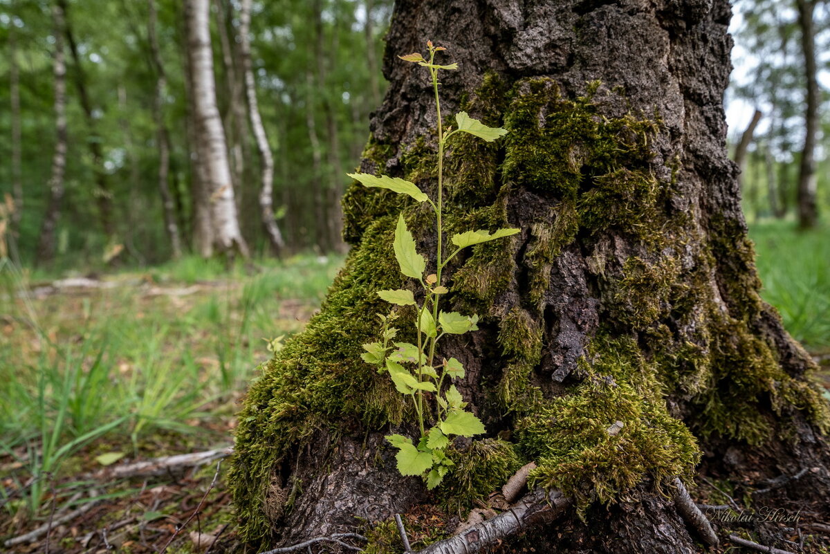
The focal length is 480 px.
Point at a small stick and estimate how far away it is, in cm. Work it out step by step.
Position in the image: (693, 514)
Opposite edges: (674, 480), (714, 546)
Apparent span = √((714 − 674)² + (546 − 480)²) = 77 px
Physical span ≈ 7.4 cm
Depth = focal length × physical span ÷ apparent span = 480 × 7.4 ÷ 77 = 46.1 cm
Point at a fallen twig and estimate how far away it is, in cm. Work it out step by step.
Position in the image: (160, 465)
Opposite edges: (87, 478), (232, 451)
Apparent span = √((232 − 87)² + (478 − 451)²) = 147 px
Physical span ≈ 23.0 cm
Depth = focal length × physical span ÷ apparent span = 480 × 23.0 ÷ 147 = 75.1 cm
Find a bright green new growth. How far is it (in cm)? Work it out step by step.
Position in the image: (428, 317)
Opposite edges: (428, 486), (435, 48)
Apparent span = √((435 − 428)² + (486 − 48)²) = 438 px
Physical span ≈ 42.5 cm
Depth = focal length × physical span ÷ apparent span = 480 × 42.5 ÷ 438 = 46.6 cm
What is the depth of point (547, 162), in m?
0.525
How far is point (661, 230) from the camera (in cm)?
54.5
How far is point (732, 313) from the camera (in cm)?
61.2
